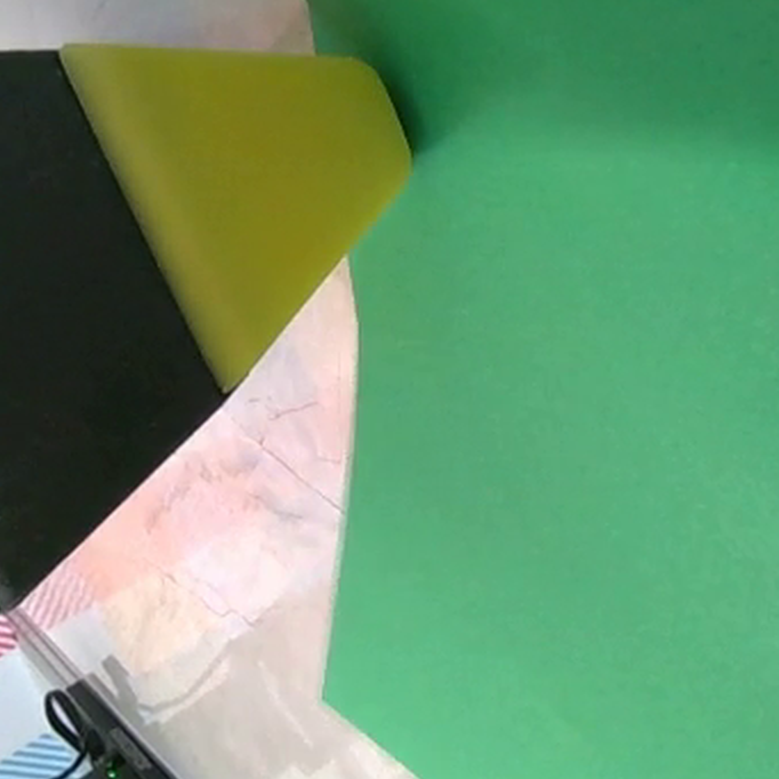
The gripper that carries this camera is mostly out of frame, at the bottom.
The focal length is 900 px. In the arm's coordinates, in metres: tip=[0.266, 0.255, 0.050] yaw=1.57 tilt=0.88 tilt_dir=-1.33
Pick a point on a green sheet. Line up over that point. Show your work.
Green sheet: at (734, 277)
Spot straight below the gripper: (629, 562)
Error right in the picture: about 0.004 m
Error up in the picture: about 0.043 m
Picture right, in the arm's axes = (cos(yaw), sin(yaw)) = (cos(1.57), sin(1.57)) = (0.001, 1.000)
Picture up, in the arm's axes = (-sin(yaw), cos(yaw)) = (-1.000, 0.001)
Move = error right * picture right + error up * picture up = 0.004 * (0.001, 1.000) + 0.043 * (-1.000, 0.001) = (-0.043, 0.004) m
Goal = tip + move = (0.266, 0.255) + (-0.043, 0.004) = (0.223, 0.259) m
Distance to move = sqrt((-0.043)^2 + 0.004^2) = 0.043 m
Already lined up (within 0.02 m)? 0.043 >= 0.02, so no
